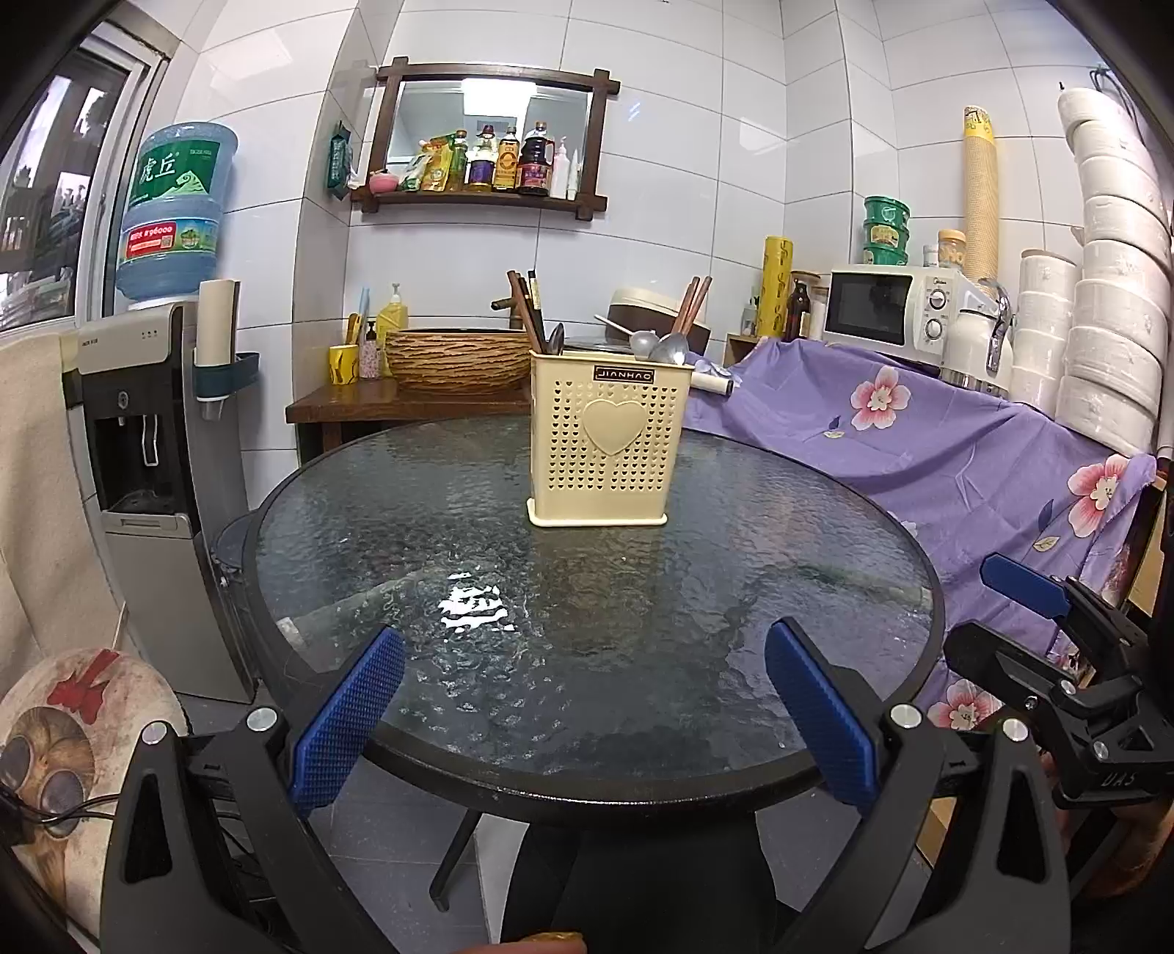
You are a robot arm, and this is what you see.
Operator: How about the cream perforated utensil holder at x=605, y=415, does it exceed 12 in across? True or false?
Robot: False
